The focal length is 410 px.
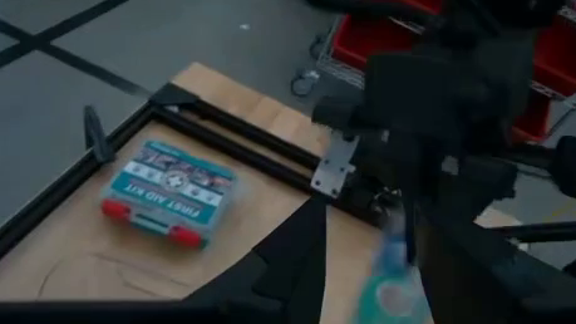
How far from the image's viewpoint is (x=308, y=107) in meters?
2.139

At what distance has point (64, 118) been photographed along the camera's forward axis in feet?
5.395

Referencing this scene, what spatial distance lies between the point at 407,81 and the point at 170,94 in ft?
1.954

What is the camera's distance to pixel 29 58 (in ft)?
5.916

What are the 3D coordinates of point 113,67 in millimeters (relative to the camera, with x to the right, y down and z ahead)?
(-785, -432, 1919)

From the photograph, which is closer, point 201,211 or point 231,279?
point 231,279

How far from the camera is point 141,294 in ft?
1.672

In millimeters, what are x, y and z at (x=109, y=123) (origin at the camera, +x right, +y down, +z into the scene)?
(-702, -154, 1694)

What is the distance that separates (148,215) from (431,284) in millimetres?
489

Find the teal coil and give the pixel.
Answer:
[385,315]

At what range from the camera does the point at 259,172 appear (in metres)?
0.683

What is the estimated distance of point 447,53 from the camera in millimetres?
213

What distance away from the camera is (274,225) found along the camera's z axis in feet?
2.050

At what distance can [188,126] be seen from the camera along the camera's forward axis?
0.683 metres

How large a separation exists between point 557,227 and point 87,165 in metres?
0.676

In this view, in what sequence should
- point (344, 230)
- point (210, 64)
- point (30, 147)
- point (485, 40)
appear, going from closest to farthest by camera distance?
1. point (485, 40)
2. point (344, 230)
3. point (30, 147)
4. point (210, 64)

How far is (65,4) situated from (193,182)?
2.016m

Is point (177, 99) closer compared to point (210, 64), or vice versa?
point (177, 99)
